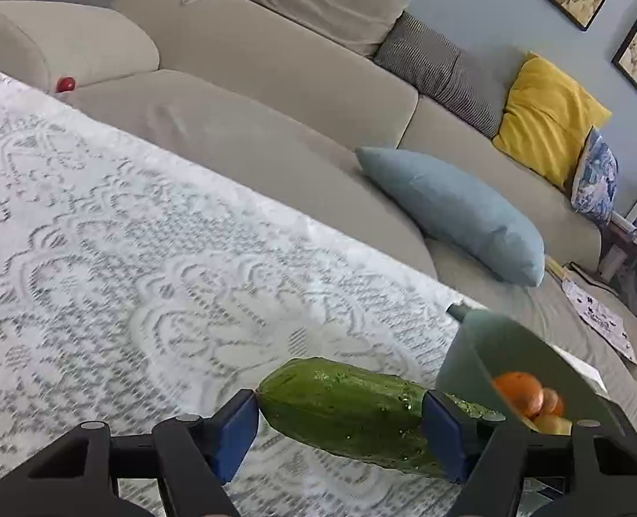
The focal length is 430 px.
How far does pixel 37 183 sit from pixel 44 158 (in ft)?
0.18

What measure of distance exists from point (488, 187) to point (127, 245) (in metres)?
0.80

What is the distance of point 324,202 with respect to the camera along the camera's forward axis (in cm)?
66.6

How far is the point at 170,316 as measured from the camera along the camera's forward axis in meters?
0.28

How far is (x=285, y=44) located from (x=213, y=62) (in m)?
0.21

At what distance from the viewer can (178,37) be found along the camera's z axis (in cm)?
109.5

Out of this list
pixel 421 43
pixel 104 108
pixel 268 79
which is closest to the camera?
pixel 104 108

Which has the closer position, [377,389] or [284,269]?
[377,389]

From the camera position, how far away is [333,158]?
88.9cm

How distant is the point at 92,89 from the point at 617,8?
72.45 inches

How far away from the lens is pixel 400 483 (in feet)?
0.82

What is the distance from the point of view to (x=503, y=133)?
1349 mm

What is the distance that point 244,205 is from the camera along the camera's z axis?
50.7 cm

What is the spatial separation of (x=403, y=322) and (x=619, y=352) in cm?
91.8

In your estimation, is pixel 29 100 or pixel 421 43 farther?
pixel 421 43

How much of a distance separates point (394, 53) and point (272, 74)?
1.315 feet

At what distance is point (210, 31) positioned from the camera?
110.7 centimetres

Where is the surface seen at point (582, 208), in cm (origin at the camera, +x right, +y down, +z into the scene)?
(98.0, -20.7, 140.8)

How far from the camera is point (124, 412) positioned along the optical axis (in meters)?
0.20

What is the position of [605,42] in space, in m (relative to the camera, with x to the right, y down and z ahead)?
(1.121, -0.905, 1.303)

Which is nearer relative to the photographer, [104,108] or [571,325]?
[104,108]

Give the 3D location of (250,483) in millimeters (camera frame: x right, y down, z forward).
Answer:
(-37, 116, 203)

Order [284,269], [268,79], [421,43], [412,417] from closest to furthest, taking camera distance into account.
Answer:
[412,417]
[284,269]
[268,79]
[421,43]
